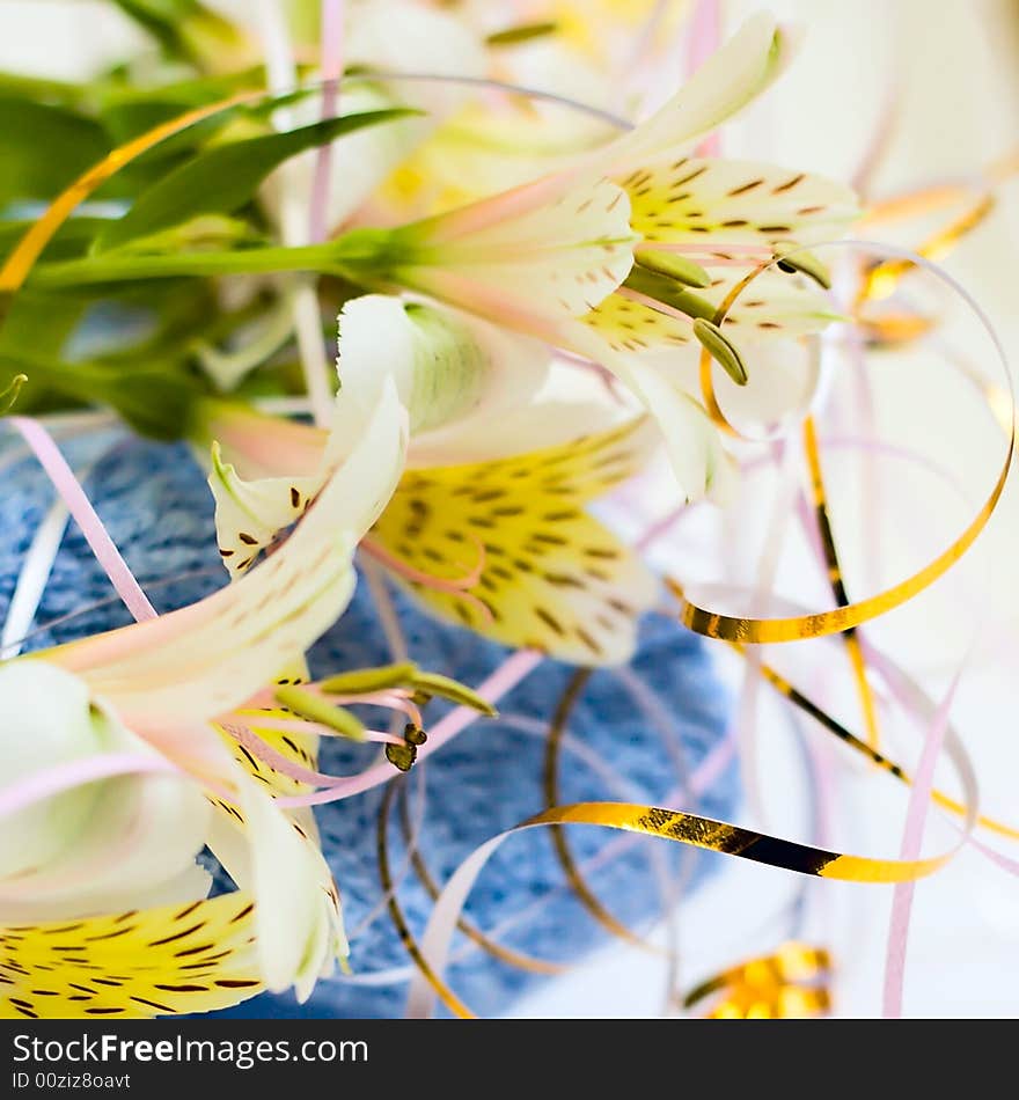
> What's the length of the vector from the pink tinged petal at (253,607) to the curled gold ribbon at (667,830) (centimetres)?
about 5.8 centimetres
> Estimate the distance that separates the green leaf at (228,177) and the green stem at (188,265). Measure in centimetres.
about 2.0 centimetres
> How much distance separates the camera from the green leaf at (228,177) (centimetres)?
about 23.3 centimetres
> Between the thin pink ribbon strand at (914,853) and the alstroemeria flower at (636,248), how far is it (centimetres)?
about 8.2 centimetres
